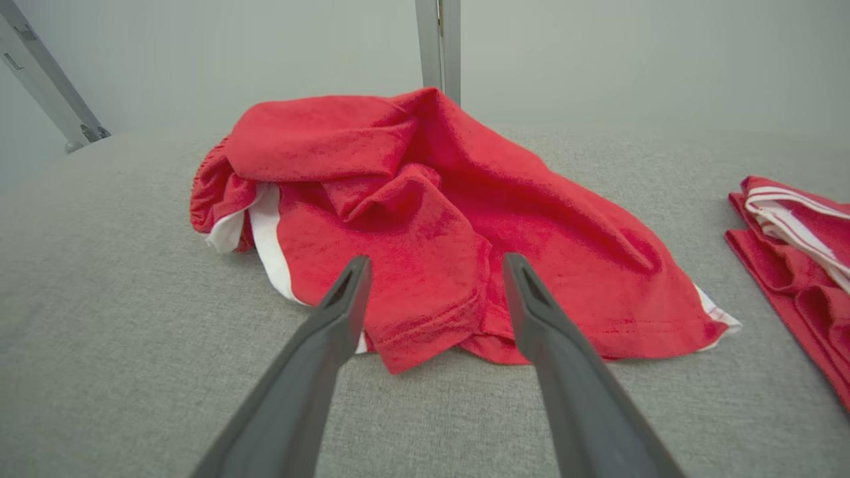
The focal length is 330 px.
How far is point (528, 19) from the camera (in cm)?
54.6
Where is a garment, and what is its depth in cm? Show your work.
Pixel: (343, 176)
Edge pixels: (389, 371), (530, 152)
Size in pixels = sqrt((530 - 389)^2 + (371 - 152)^2) = 260 px
Real size ≈ 14.5 cm
Distance from the camera = focal length * real size / size in pixels = 330 * 14.5 / 260 = 18.4 cm
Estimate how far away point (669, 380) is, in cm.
15.8
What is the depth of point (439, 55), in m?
0.61
